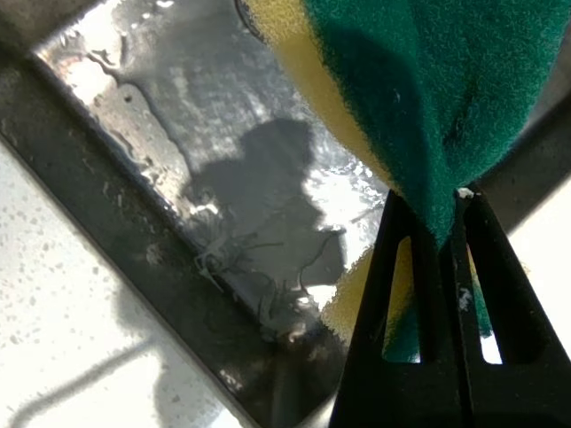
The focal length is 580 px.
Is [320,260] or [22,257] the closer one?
[22,257]

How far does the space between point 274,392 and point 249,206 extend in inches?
8.22

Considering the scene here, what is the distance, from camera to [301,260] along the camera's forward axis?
22.02 inches

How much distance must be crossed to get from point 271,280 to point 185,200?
0.369ft

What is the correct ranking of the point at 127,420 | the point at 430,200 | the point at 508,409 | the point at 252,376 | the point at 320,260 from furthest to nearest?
the point at 320,260 > the point at 252,376 > the point at 127,420 > the point at 430,200 > the point at 508,409

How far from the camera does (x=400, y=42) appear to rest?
0.081 meters

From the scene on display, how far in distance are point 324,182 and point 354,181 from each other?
0.029 meters

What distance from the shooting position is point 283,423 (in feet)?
1.150

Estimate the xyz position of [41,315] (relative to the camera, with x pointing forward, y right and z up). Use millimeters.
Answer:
(346, -132, -56)

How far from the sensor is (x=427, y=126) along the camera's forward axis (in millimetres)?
86

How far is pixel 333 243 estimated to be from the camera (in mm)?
559

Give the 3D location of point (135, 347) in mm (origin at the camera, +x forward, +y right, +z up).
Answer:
(343, -82, -75)

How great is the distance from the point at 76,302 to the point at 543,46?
12.36 inches

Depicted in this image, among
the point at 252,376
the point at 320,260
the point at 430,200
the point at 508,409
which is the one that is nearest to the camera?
the point at 508,409

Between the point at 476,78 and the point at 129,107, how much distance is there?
0.542 m

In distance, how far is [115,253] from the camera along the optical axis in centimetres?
37.0

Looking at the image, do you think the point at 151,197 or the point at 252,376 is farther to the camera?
the point at 151,197

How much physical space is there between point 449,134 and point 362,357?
0.038 metres

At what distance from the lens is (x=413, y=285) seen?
97 mm

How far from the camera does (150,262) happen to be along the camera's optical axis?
0.418m

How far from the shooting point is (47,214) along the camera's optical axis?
1.157 feet

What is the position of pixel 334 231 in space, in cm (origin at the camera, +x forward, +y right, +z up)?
(56.0, 4.9, -1.7)

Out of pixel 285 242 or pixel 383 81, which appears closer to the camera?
pixel 383 81
